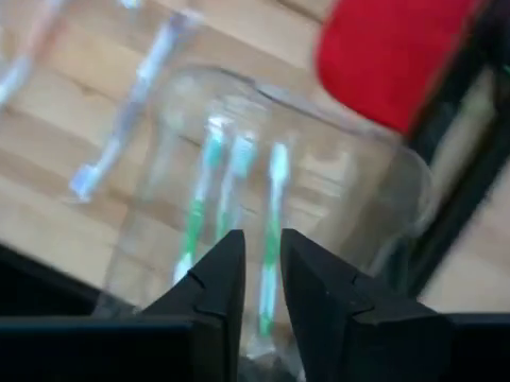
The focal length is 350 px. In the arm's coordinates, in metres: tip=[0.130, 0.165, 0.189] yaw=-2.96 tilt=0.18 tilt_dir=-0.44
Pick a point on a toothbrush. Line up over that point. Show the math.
Toothbrush: pixel (278, 166)
Where the gripper would land: (282, 152)
Error right in the image ~ -0.002 m
Error up in the image ~ -0.012 m
Image right, in the arm's axes = (cos(yaw), sin(yaw)) = (cos(-2.96), sin(-2.96)) = (-0.984, -0.181)
Image up, in the arm's axes = (-sin(yaw), cos(yaw)) = (0.181, -0.984)
Move = error right * image right + error up * image up = -0.002 * (-0.984, -0.181) + (-0.012) * (0.181, -0.984) = (0.000, 0.012) m
New position = tip + move = (0.130, 0.165) + (0.000, 0.012) = (0.130, 0.177) m
Length of the move = sqrt(0.000**2 + 0.012**2) = 0.012 m
Lined up before moving (within 0.02 m)? 0.012 < 0.02, so yes
